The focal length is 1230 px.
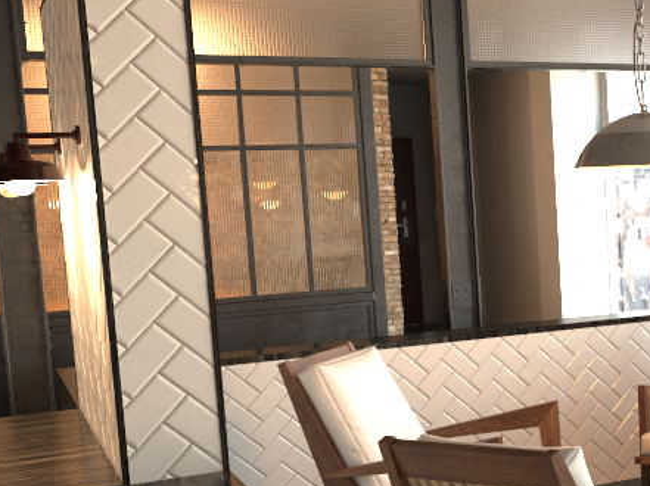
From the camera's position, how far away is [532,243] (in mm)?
12004

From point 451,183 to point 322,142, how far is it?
115cm

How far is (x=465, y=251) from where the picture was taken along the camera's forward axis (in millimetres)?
6611

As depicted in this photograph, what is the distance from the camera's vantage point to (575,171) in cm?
1059

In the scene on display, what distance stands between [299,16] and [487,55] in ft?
3.09

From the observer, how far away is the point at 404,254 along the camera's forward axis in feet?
46.4

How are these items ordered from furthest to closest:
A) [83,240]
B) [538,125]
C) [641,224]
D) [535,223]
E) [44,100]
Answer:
[535,223]
[538,125]
[641,224]
[44,100]
[83,240]

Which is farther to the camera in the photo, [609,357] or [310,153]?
[310,153]

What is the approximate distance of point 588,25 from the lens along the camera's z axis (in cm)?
675

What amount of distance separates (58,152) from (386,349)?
1.98 m

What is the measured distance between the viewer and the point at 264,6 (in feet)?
20.9

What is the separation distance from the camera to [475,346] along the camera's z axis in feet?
19.2

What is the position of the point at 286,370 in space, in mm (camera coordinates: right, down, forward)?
(-124, 457, 4703)

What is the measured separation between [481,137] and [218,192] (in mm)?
6201

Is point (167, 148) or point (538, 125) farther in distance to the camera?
point (538, 125)

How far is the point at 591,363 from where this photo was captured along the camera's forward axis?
598 cm

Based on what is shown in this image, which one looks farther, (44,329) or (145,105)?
(44,329)

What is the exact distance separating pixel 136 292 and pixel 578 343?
317 centimetres

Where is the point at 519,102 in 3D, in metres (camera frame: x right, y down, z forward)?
(1.80, -1.38, 12.09)

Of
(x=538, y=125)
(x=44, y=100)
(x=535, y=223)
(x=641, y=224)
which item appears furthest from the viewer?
(x=535, y=223)

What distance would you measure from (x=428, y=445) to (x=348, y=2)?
3829 mm

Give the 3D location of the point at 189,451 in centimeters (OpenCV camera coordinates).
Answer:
(-31, 51, 327)

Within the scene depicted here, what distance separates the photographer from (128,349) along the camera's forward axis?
10.6 feet
